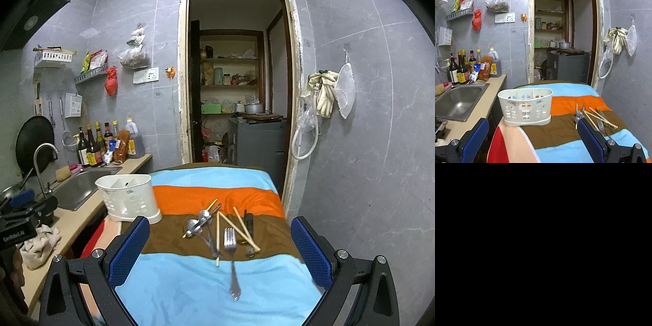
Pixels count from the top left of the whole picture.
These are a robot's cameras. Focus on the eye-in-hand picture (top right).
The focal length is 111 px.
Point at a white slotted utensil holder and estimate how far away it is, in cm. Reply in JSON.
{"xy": [524, 106], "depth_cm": 35.3}
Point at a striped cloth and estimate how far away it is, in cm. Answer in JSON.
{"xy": [564, 156], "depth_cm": 26.6}
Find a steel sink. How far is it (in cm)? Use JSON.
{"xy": [457, 100], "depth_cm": 71.9}
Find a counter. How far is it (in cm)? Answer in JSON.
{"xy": [471, 116], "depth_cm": 42.8}
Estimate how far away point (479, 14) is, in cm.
69.6
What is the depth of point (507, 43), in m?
0.875
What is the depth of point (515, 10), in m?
0.754
